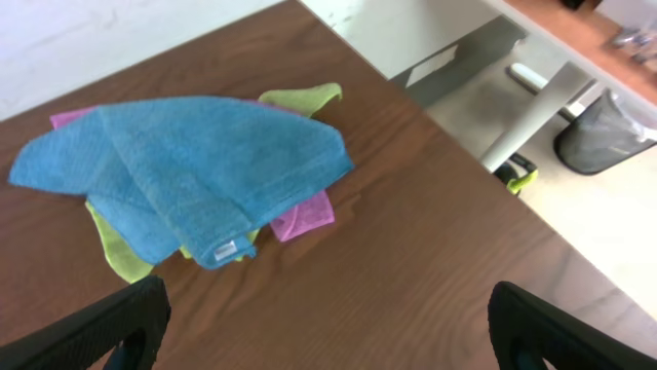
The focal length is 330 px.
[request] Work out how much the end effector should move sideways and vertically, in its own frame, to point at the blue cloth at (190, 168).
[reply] 132 millimeters left and 48 millimeters down
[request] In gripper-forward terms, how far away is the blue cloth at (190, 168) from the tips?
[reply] about 225 millimeters
